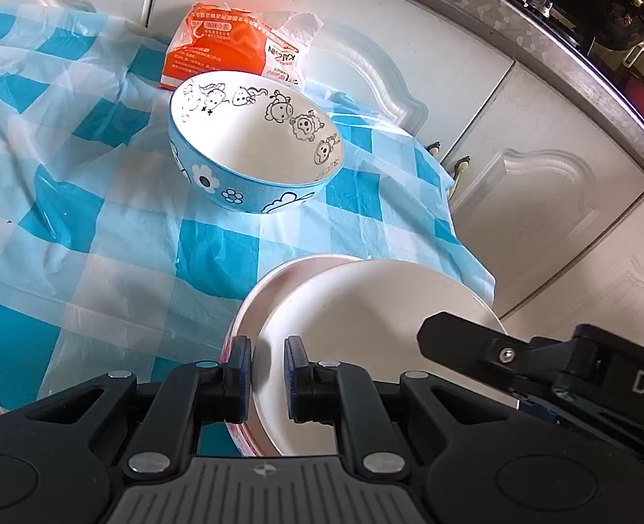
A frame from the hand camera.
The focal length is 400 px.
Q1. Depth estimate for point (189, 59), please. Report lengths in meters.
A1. 0.284 m.

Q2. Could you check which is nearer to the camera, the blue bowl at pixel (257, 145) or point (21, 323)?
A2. Point (21, 323).

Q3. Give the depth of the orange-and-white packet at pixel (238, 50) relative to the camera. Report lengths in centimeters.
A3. 28.8 cm.

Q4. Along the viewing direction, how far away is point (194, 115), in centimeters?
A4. 25.3 cm.

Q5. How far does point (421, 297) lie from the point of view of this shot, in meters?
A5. 0.181 m.

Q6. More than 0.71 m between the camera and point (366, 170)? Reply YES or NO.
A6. NO.

